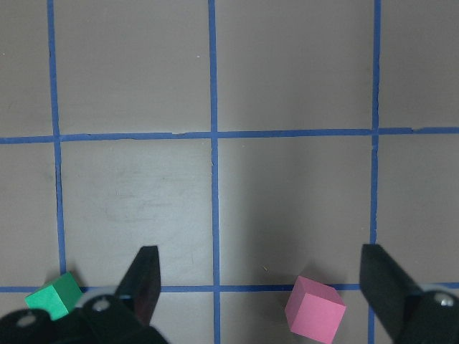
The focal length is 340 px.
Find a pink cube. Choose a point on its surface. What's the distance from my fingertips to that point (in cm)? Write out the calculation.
Where the fingertips would meet: pixel (259, 252), depth: about 15.9 cm
Pink cube: pixel (314, 309), depth: about 46.0 cm
Ahead = object depth - fingertip depth = 46.0 - 15.9 = 30.1 cm
Right of the fingertips: about 9.7 cm
Down from the fingertips: about 15.2 cm
Distance = sqrt(ahead^2 + right^2 + down^2) = sqrt(30.1^2 + 9.7^2 + 15.2^2) = 35.1 cm
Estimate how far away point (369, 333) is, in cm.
52.6
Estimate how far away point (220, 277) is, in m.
0.521
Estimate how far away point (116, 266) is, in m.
0.522
